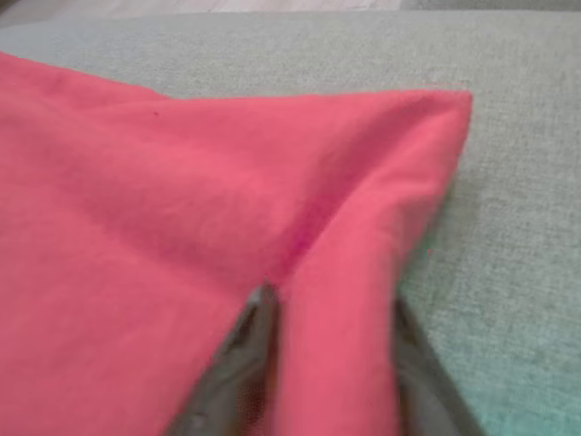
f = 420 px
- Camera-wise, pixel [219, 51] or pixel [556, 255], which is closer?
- pixel [556, 255]
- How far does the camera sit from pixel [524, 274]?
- about 9.8cm
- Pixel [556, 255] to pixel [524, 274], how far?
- about 1.0cm
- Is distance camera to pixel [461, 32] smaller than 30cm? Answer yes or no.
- yes
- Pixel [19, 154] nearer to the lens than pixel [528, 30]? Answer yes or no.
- yes
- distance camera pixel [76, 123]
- about 14.4cm
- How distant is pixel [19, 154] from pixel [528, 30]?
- about 19.3cm
